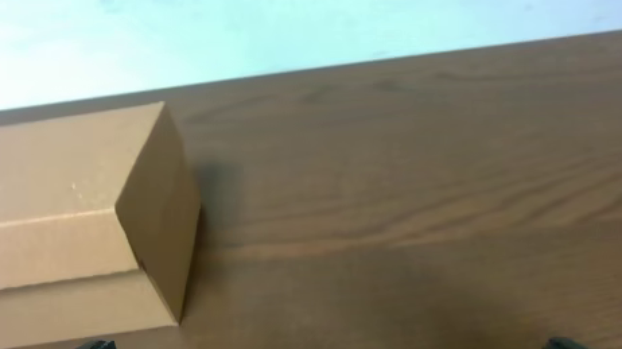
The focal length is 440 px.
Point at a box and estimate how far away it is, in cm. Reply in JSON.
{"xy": [50, 205], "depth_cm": 23.3}
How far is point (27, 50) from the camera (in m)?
0.56
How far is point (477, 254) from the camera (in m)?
0.32
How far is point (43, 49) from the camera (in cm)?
56.5
